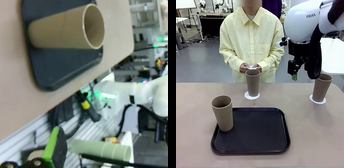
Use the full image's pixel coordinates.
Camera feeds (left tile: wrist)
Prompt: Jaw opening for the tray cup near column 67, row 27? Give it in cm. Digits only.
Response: 7.4

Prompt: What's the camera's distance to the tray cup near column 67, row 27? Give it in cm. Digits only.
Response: 33.3

